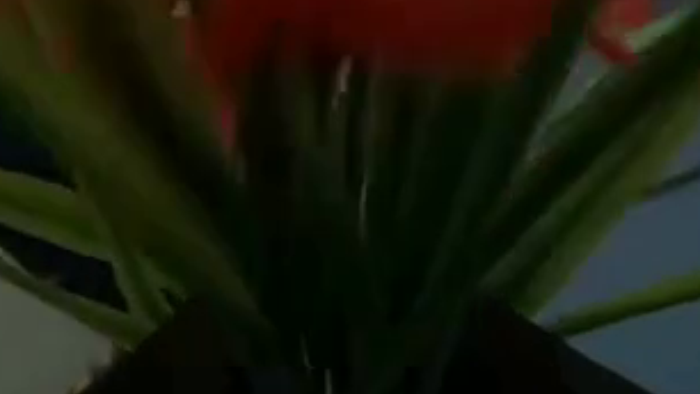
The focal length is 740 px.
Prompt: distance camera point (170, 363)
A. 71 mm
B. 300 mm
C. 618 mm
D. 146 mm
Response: A

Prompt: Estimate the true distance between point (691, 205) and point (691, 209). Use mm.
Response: 3 mm

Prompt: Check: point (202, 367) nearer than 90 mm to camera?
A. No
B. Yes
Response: B

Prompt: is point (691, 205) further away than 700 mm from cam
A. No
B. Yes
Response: A

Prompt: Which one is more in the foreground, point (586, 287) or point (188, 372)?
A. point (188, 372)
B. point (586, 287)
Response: A

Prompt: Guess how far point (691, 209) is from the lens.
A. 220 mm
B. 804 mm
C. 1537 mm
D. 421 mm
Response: D

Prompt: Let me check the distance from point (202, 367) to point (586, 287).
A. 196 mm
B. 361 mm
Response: B

